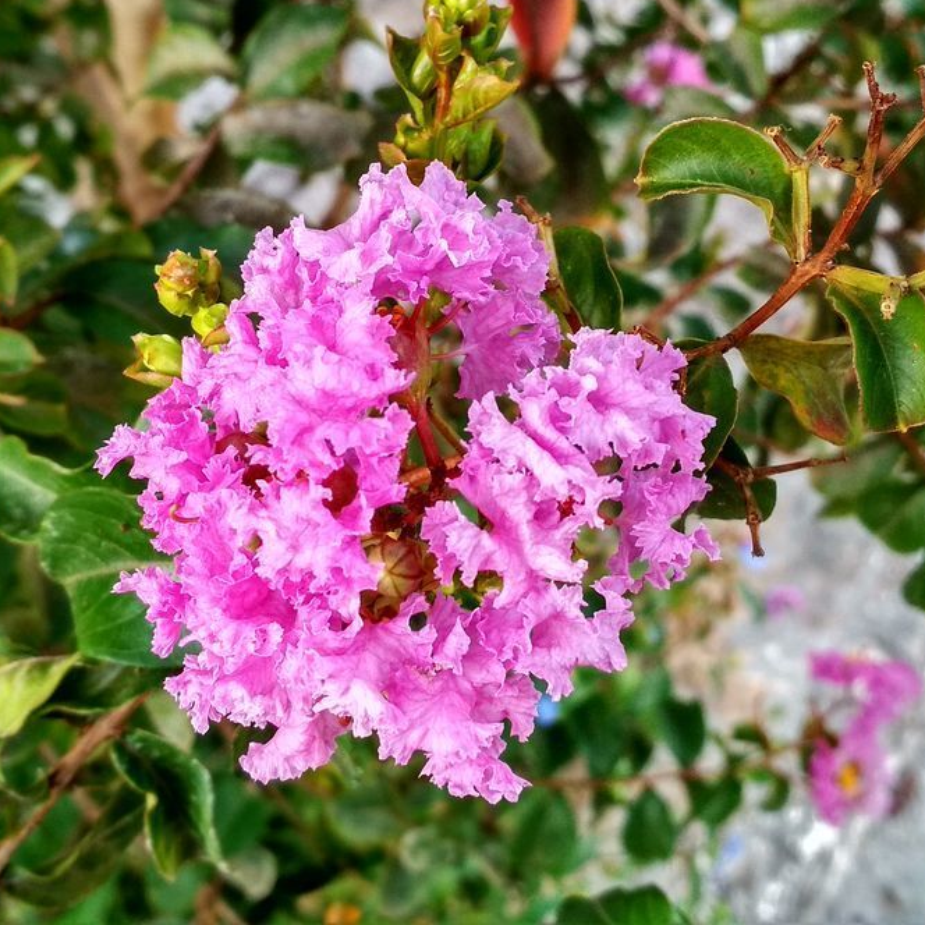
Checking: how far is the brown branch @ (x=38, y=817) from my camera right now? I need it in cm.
Somewhere near 34.2 centimeters.

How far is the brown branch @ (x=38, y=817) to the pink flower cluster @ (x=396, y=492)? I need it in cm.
Straight line: 14.6 centimeters.

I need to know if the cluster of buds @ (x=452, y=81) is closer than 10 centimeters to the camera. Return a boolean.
false

